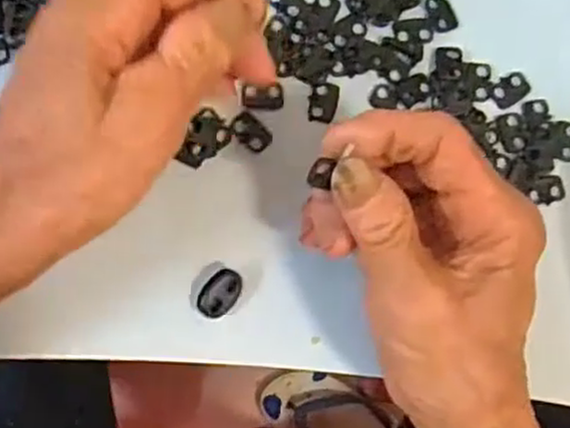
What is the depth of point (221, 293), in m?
0.294
